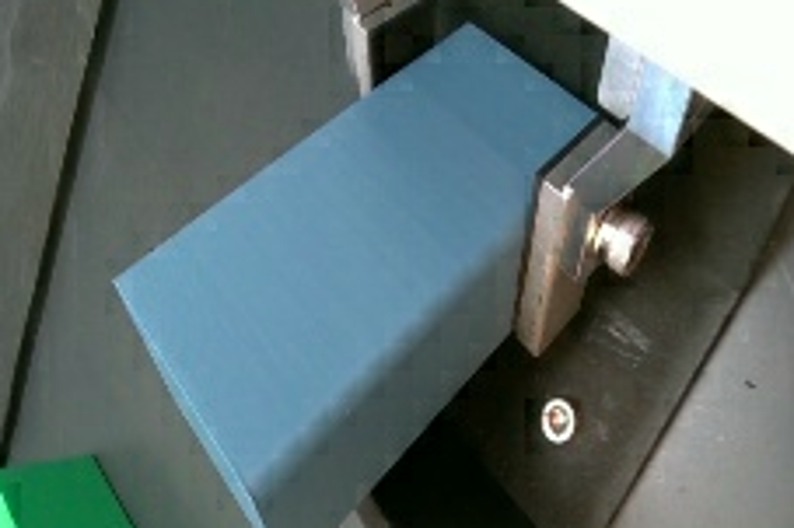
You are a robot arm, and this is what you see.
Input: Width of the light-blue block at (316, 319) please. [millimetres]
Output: 83 mm.
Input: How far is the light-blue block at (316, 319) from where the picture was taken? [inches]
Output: 4.3 in.
